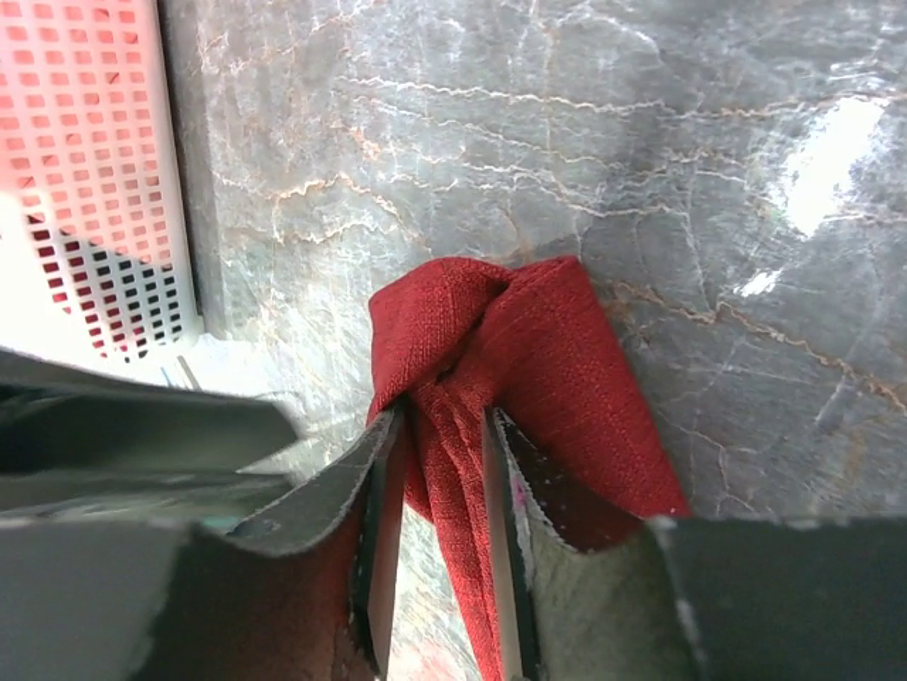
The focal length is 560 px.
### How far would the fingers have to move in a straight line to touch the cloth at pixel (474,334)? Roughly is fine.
0.03 metres.

